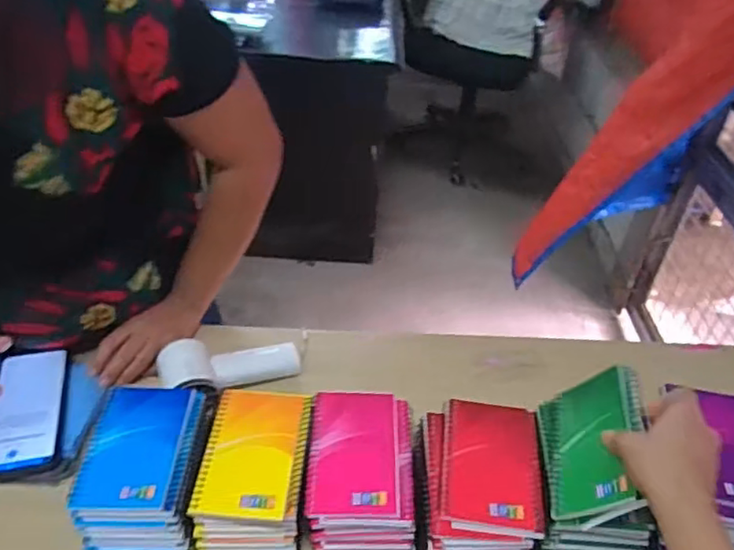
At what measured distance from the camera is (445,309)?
2718 millimetres

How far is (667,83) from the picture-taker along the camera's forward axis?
1.317m

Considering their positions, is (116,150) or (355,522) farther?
(116,150)

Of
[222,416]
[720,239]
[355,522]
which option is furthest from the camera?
[720,239]

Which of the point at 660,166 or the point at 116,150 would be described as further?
the point at 660,166

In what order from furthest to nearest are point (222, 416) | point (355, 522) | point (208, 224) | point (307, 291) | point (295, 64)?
point (307, 291) > point (295, 64) > point (208, 224) > point (222, 416) > point (355, 522)

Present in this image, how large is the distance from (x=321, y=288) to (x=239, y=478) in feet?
6.758

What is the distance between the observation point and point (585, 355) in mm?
883

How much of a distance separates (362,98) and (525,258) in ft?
2.956

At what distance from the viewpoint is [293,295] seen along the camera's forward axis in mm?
2617

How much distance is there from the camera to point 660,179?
222.7 centimetres

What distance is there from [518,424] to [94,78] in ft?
1.796

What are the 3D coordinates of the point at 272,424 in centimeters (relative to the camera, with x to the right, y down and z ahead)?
(-9.6, 15.2, 63.7)

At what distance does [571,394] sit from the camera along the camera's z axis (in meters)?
0.638

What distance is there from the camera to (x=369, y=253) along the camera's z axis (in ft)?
8.613

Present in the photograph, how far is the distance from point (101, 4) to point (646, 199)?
210.0cm

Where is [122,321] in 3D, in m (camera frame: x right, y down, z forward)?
(-0.304, 0.058, 0.784)

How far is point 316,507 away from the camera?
578 millimetres

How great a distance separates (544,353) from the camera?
874 millimetres

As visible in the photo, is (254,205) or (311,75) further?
(311,75)

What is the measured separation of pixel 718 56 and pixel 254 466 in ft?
3.863

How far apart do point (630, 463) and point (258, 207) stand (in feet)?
1.803

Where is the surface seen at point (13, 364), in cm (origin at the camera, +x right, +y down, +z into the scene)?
(-42.8, 10.9, 76.5)
